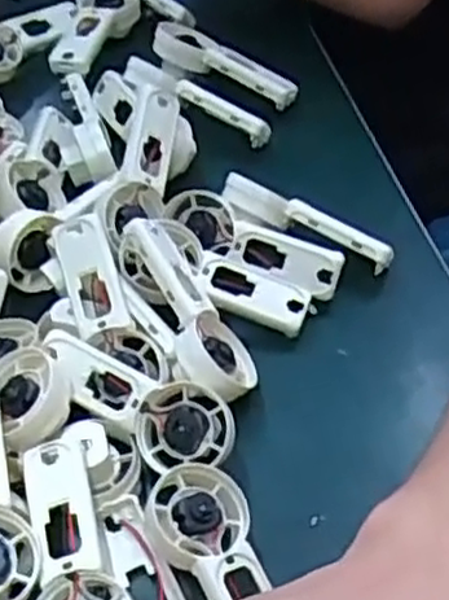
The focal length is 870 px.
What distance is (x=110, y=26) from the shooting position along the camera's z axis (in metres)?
0.556

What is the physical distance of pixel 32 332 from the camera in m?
0.401

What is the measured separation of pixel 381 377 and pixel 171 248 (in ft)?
0.382

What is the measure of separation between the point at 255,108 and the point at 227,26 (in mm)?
95

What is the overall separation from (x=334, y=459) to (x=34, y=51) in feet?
1.080

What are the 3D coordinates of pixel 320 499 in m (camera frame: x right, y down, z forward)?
(0.041, 0.085, 0.368)

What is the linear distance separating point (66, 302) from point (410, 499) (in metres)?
0.203

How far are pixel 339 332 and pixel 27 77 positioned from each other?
271mm

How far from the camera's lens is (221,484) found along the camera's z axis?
0.351m

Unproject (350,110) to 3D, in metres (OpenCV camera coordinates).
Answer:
(0.077, -0.114, 0.532)

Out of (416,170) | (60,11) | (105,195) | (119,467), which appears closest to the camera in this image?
(119,467)

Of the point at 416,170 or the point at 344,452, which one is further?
the point at 416,170

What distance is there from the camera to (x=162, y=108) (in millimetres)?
461

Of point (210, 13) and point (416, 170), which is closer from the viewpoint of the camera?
point (210, 13)

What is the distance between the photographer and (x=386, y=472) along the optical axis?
1.236 ft

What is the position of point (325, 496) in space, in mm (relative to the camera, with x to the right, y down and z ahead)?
(43, 84, 369)

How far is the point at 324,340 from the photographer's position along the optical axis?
0.421m

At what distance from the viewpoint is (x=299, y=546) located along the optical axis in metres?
0.353

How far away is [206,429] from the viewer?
365mm

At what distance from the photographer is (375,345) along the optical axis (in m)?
0.420

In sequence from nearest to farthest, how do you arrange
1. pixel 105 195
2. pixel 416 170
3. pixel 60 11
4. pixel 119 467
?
pixel 119 467, pixel 105 195, pixel 60 11, pixel 416 170

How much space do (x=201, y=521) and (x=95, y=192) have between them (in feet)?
0.638

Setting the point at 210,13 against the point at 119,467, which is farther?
the point at 210,13
